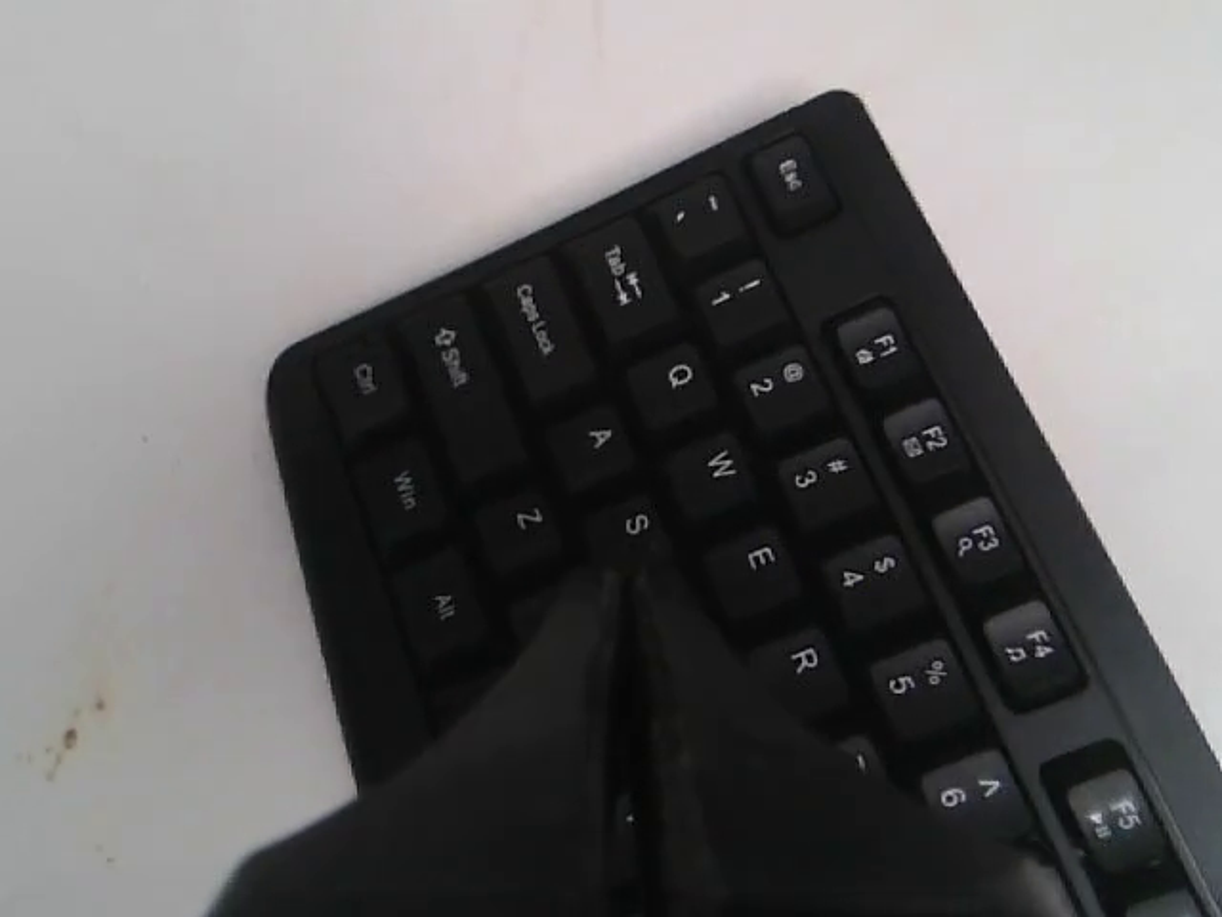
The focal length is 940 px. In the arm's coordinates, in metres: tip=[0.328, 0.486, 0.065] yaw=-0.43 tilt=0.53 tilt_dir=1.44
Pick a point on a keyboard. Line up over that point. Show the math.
Keyboard: pixel (736, 371)
Spot straight below the gripper: (669, 638)
Offset right in the picture ≈ 0.014 m
Offset up in the picture ≈ 0.051 m
Picture right, in the arm's axes = (cos(yaw), sin(yaw)) = (cos(-0.43), sin(-0.43)) = (0.909, -0.417)
Picture up, in the arm's axes = (-sin(yaw), cos(yaw)) = (0.417, 0.909)
Move = offset right · picture right + offset up · picture up = 0.014 · (0.909, -0.417) + 0.051 · (0.417, 0.909) = (0.034, 0.041) m
Target = tip + move = (0.328, 0.486) + (0.034, 0.041) = (0.362, 0.527) m
Length of the move = √(0.034² + 0.041²) = 0.053 m
Lined up before moving (within 0.02 m)? 0.053 ≥ 0.02, so no
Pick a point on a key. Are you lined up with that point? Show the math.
Key: pixel (464, 392)
Spot straight below the gripper: (669, 638)
Offset right in the picture ≈ -0.040 m
Offset up in the picture ≈ 0.048 m
Picture right, in the arm's axes = (cos(yaw), sin(yaw)) = (cos(-0.43), sin(-0.43)) = (0.909, -0.417)
Picture up, in the arm's axes = (-sin(yaw), cos(yaw)) = (0.417, 0.909)
Move = offset right · picture right + offset up · picture up = -0.040 · (0.909, -0.417) + 0.048 · (0.417, 0.909) = (-0.016, 0.060) m
Target = tip + move = (0.328, 0.486) + (-0.016, 0.060) = (0.312, 0.546) m
Length of the move = √((-0.016)² + 0.060²) = 0.062 m
Lined up (within 0.02 m)? 0.062 ≥ 0.02, so no
